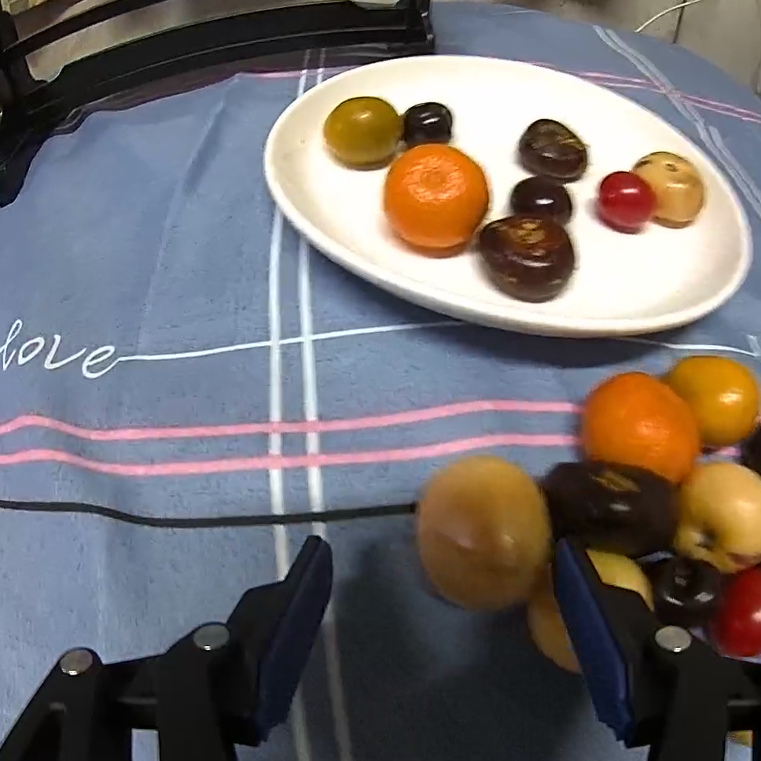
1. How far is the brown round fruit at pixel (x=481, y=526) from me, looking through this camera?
About 4.9 inches.
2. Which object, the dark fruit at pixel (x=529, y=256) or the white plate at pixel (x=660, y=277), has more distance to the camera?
The white plate.
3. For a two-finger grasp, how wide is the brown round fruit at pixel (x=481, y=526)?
About 1.5 inches.
